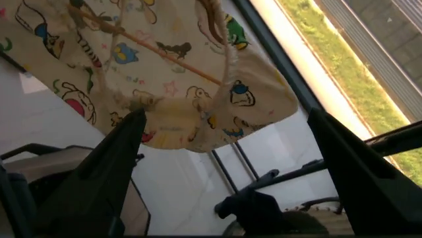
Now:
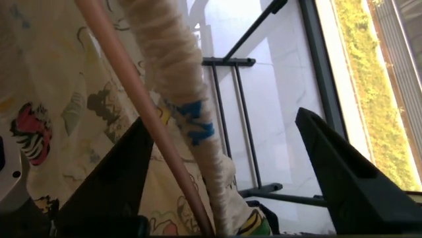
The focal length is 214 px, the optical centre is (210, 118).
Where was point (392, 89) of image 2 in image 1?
[352, 49]
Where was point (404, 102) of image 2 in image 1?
[367, 57]
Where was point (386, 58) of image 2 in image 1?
[336, 24]
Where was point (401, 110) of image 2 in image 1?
[367, 65]
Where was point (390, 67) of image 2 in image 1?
[343, 31]
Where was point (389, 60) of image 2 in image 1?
[339, 25]
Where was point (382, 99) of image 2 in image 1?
[347, 61]
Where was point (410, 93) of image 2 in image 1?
[368, 47]
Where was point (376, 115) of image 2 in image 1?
[348, 77]
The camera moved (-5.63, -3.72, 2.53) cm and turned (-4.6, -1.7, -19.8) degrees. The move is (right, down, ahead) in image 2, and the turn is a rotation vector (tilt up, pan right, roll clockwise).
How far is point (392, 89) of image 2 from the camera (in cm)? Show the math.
Match in image 1: (352, 49)
Lens distortion: small
Without the rotation = (352, 49) rotated by (4.6, 1.7, 19.8) degrees = (383, 84)
Shift in x = 383 - 392 = -9 px, too small to triangulate
Depth ~ 165.5 cm
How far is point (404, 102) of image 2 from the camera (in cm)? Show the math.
Match in image 1: (367, 57)
Lens distortion: small
Without the rotation = (367, 57) rotated by (4.6, 1.7, 19.8) degrees = (395, 98)
Shift in x = 395 - 404 = -9 px, too small to triangulate
Depth ~ 160.2 cm
